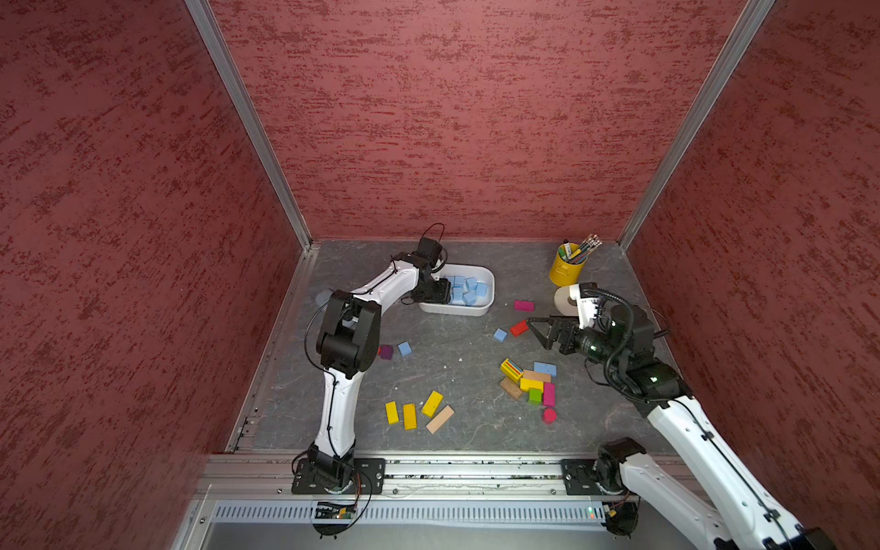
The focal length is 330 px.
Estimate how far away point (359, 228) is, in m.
1.226
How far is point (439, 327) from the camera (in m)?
1.009
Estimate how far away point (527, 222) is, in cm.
119.1
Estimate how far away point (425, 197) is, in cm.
110.3
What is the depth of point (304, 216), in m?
1.184
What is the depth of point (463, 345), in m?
0.974
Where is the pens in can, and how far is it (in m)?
(574, 254), 1.026 m
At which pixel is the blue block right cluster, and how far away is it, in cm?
(539, 367), 92.3 cm
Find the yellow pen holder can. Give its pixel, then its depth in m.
(569, 261), 1.050 m
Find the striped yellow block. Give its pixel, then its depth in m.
(508, 366), 0.902 m
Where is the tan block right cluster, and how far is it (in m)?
(536, 376), 0.903 m
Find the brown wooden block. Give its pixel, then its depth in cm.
(508, 384), 88.4 cm
